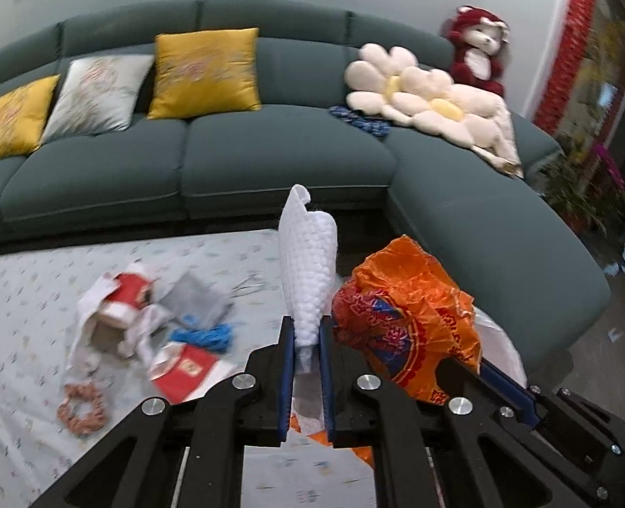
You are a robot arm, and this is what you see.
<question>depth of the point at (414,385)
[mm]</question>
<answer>Approximately 143 mm.</answer>
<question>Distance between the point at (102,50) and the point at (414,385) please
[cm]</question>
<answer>The distance is about 157.1 cm.</answer>
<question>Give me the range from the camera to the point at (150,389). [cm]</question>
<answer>30.2 cm from the camera.</answer>
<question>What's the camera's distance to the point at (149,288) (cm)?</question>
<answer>Estimated at 35.4 cm.</answer>
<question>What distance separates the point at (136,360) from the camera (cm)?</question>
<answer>Approximately 32.4 cm.</answer>
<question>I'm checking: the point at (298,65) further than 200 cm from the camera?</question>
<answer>No.</answer>
